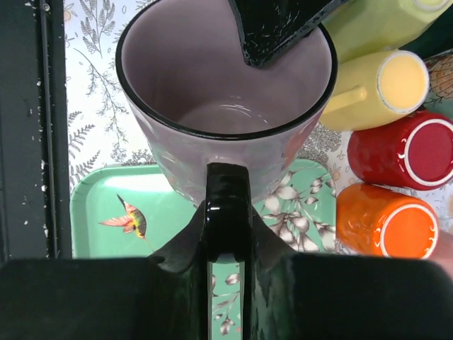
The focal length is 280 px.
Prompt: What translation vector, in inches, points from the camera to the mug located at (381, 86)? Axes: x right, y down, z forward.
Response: 5.4, -3.1, 9.8

